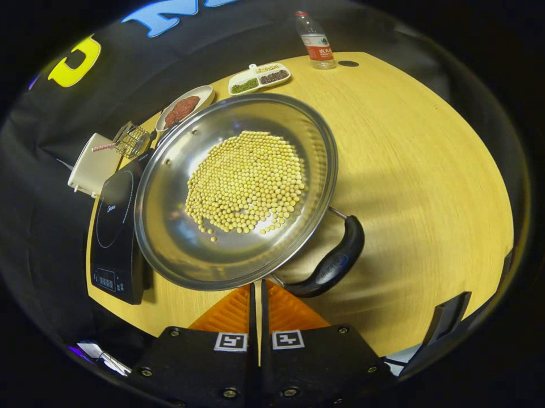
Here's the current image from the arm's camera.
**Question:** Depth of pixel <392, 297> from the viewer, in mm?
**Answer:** Somewhere near 141 mm.

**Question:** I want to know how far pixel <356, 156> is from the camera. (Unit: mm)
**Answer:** Looks like 219 mm.

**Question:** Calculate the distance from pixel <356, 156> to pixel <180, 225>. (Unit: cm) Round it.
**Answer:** Close to 27 cm.

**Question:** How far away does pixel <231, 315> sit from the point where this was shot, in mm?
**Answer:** The depth is 88 mm.

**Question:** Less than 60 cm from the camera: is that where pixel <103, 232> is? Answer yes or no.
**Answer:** Yes.

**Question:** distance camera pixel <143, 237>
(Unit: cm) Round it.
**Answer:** I'd say 20 cm.

